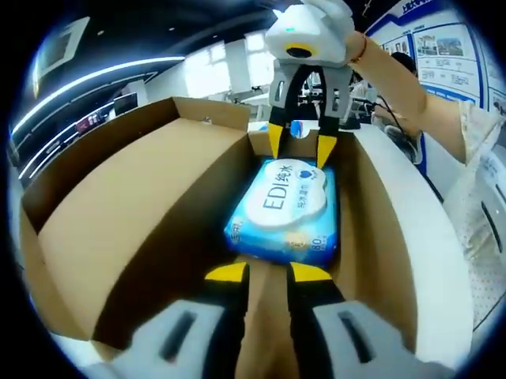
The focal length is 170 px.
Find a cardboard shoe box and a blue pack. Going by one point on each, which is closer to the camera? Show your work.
Cardboard shoe box: pixel (125, 213), depth ≈ 9.6 cm
Blue pack: pixel (283, 221), depth ≈ 13.9 cm
Compare the depths: 9.6 < 13.9
Closer: cardboard shoe box
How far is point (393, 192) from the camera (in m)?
0.216
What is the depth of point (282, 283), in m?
0.141
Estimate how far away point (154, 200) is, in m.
0.113
